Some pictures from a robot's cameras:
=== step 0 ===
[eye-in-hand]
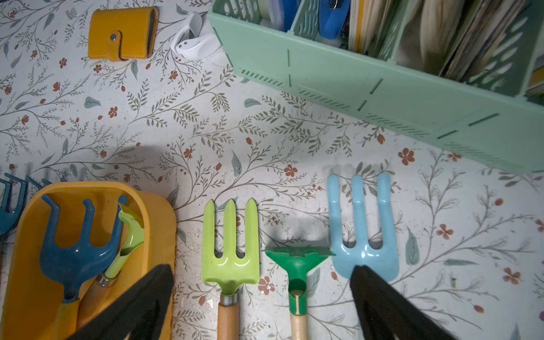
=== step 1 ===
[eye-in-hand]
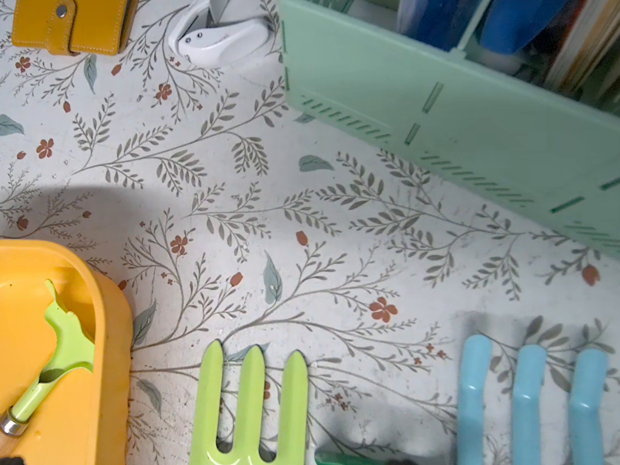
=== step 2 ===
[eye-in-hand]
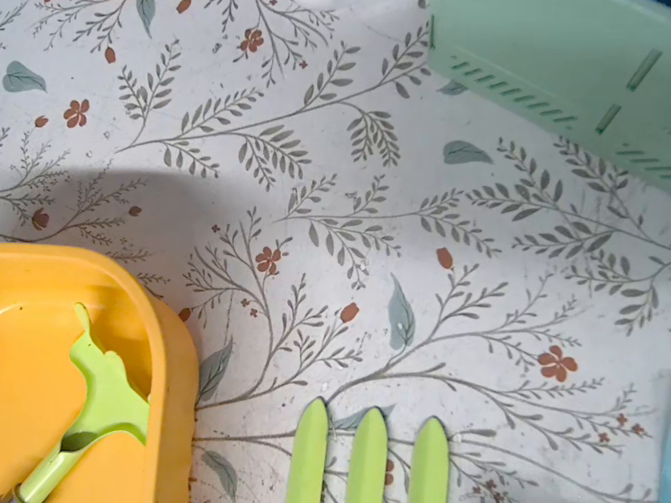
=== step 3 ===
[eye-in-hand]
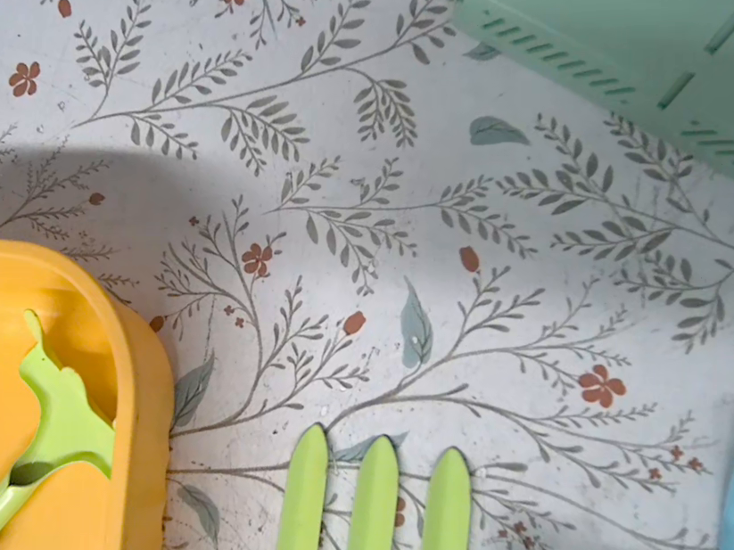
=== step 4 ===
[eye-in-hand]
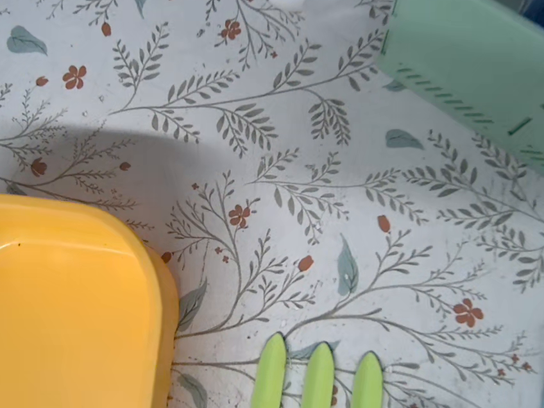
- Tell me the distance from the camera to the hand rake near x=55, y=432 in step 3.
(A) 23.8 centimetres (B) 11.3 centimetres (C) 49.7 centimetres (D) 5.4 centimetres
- A
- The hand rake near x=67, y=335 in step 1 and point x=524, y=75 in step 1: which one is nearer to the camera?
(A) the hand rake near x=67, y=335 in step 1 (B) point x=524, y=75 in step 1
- A
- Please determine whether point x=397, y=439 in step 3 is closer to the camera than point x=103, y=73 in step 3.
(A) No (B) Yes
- B
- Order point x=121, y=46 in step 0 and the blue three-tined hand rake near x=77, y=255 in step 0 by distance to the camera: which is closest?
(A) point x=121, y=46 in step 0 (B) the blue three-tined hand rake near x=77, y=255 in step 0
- B
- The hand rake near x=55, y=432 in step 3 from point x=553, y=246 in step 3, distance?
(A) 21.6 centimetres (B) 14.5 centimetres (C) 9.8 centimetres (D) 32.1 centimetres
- A
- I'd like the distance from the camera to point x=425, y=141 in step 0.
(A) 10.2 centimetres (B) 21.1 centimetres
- B
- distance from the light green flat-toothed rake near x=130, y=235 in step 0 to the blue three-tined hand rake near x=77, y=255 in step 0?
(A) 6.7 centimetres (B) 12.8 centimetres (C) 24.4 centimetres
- A
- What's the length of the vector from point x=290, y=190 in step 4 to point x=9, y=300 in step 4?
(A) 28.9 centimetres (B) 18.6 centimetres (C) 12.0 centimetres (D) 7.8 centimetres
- B
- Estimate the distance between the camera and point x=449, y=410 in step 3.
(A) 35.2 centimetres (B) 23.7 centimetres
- B
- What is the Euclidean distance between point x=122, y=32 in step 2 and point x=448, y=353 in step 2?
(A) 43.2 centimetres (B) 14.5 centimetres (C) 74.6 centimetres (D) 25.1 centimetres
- D
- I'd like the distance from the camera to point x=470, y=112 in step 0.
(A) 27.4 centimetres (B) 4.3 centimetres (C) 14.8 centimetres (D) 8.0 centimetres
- C
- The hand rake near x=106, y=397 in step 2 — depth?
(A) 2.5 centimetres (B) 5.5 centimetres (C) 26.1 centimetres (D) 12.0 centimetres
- C
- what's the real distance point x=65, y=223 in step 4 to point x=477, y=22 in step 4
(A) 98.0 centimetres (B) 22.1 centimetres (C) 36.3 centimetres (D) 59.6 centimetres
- B
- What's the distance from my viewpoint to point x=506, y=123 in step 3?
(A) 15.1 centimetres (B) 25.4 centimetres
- B
